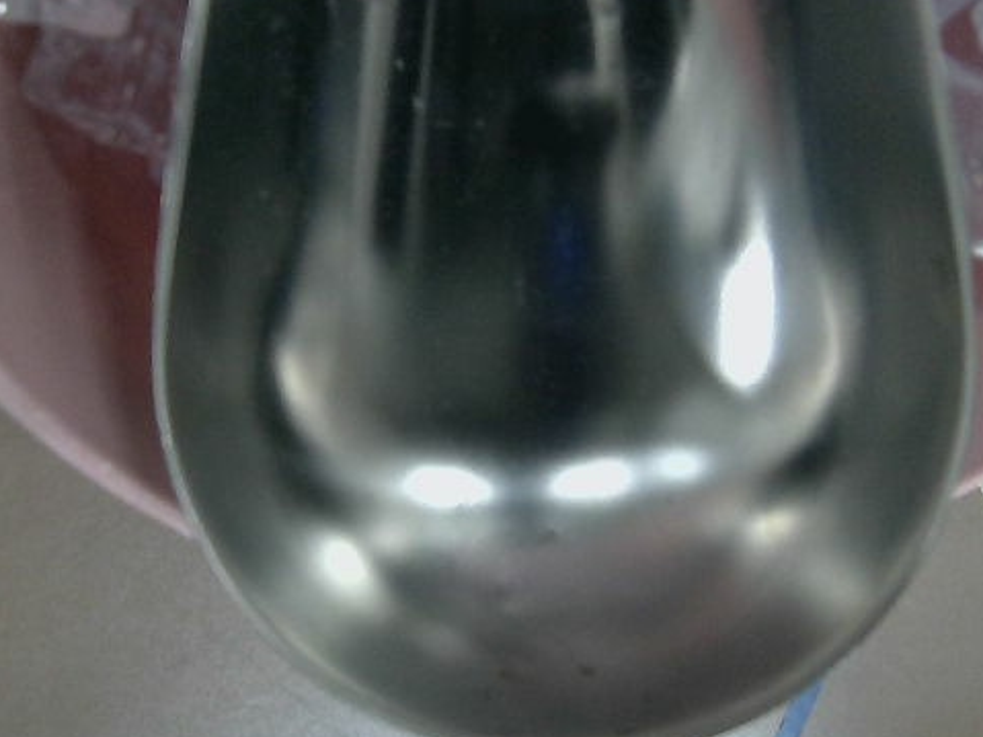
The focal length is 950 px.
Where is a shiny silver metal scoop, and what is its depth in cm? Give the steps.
Pixel: (497, 532)
Endpoints: (161, 404), (963, 404)
Span in the image = 963 - 161 = 802 px
Physical span ≈ 10.8 cm
Depth = focal length × physical span / span in the image = 950 × 10.8 / 802 = 12.8 cm
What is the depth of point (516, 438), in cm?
13.1
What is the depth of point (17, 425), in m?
0.21
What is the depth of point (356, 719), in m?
0.29
